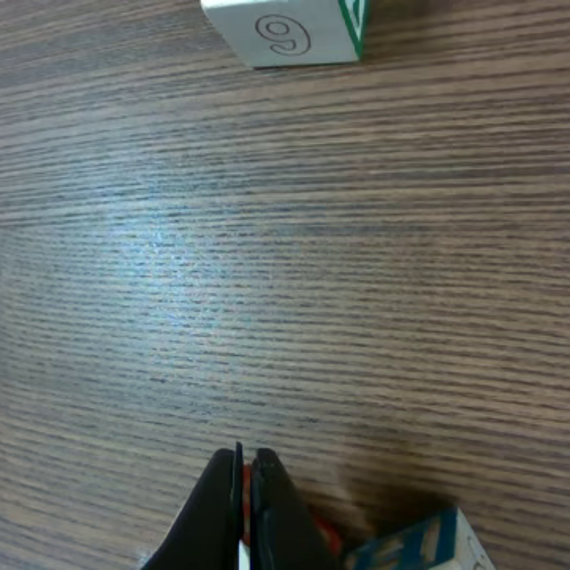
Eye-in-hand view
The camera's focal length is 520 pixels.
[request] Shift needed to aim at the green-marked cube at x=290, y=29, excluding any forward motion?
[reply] right 1.0 cm, up 7.5 cm
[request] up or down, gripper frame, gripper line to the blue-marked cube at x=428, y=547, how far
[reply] down 1.3 cm
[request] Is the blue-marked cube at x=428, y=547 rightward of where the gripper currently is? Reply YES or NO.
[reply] YES
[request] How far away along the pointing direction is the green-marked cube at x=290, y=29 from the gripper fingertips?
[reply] 5.7 cm
